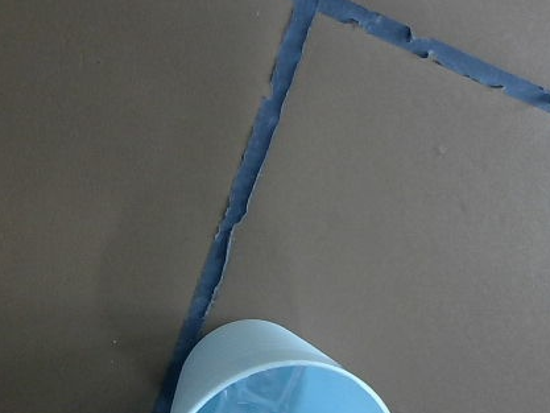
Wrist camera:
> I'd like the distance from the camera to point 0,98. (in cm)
23.9 cm
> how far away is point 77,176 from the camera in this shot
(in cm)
24.7 cm
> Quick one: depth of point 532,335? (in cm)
29.4 cm
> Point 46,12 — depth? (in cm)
23.8 cm
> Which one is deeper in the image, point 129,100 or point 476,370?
point 476,370
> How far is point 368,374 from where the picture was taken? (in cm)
27.9 cm
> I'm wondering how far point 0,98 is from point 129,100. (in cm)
4.6 cm
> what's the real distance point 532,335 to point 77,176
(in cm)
22.2 cm
